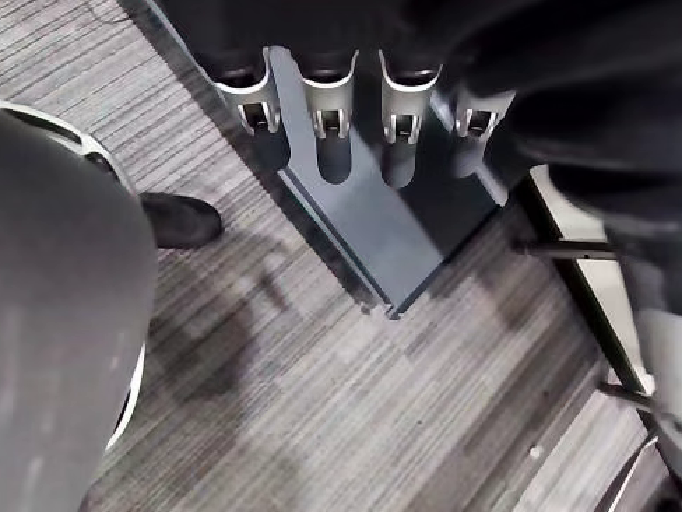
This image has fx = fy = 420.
Q: Report the depth value at point (436, 293).
A: 0.749m
Q: Which has the larger distance to the camera, point (598, 270) or point (74, 442)?
A: Point (598, 270)
Q: Distance from camera: which is greater, point (445, 34) or point (467, 384)?
A: Point (467, 384)
Q: Let me know the depth of point (656, 279).
A: 0.074m
Q: Give me the depth of point (369, 418).
A: 0.698m
